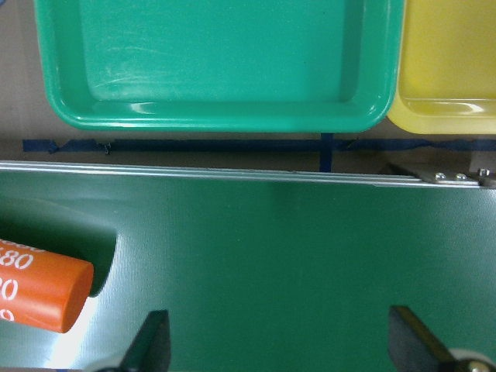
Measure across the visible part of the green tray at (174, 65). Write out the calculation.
Physical size ~ 24.9 cm
Opposite edges: (43, 65), (397, 65)
Apparent size = 397 - 43 = 354 px
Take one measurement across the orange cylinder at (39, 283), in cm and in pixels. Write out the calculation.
Physical size ~ 4.5 cm
Opposite edges: (30, 324), (48, 251)
Apparent size = sqrt((48 - 30)**2 + (324 - 251)**2) = 75 px
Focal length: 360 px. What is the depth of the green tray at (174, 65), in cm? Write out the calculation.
Depth = focal length * physical size / apparent size = 360 * 24.9 / 354 = 25.3 cm
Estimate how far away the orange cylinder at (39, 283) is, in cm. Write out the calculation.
Depth = focal length * physical size / apparent size = 360 * 4.5 / 75 = 21.6 cm
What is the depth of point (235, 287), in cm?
25.1
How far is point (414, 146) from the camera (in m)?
0.30
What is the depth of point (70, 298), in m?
0.22
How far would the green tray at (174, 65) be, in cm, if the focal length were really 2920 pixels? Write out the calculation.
Depth = focal length * physical size / apparent size = 2920 * 24.9 / 354 = 205.4 cm
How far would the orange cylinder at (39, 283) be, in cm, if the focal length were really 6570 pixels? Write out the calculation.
Depth = focal length * physical size / apparent size = 6570 * 4.5 / 75 = 394.2 cm
